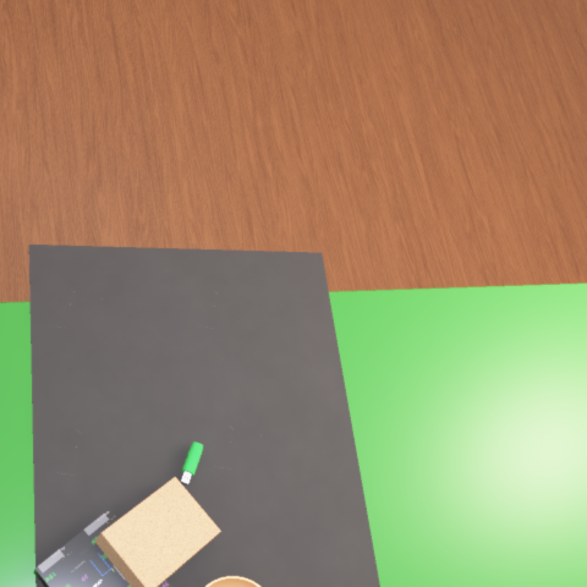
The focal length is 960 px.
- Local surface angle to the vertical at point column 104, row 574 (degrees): 90 degrees
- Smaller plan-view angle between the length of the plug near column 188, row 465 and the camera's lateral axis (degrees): 74 degrees
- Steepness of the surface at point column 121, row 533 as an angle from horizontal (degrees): 16 degrees
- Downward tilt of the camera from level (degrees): 57 degrees
